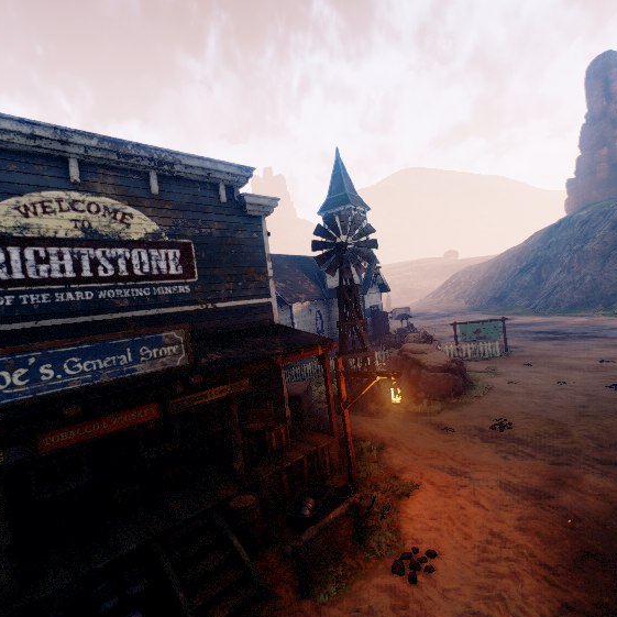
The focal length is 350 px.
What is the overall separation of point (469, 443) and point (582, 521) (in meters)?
3.87

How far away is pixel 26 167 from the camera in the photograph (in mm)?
6943

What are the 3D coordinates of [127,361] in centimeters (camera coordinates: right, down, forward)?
(-318, 93, 610)

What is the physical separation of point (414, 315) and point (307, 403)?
2174 inches

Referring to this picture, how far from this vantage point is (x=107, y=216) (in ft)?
25.9

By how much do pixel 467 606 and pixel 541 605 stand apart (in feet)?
3.39

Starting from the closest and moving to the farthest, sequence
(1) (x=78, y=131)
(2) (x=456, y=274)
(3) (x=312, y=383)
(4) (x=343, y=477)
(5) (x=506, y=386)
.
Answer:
(1) (x=78, y=131)
(4) (x=343, y=477)
(5) (x=506, y=386)
(3) (x=312, y=383)
(2) (x=456, y=274)

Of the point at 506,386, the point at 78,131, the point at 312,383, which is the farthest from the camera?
the point at 312,383

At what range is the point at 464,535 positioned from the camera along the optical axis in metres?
6.79

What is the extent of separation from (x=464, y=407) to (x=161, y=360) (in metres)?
11.8

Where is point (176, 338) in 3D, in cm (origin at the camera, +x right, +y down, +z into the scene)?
(-255, 58, 675)

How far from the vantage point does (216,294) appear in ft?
31.6

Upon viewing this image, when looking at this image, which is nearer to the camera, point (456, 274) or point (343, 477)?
point (343, 477)

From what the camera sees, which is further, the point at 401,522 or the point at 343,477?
the point at 343,477

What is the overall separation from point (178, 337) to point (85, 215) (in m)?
3.56

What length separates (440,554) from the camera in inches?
250

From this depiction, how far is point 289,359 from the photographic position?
8.59m

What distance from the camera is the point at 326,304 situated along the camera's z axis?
35327mm

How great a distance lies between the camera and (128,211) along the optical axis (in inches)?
323

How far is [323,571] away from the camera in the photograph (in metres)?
6.22

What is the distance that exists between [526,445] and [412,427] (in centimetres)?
343

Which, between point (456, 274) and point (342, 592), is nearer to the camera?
point (342, 592)

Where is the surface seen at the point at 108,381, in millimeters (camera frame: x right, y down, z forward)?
(-3383, 1229, 5867)
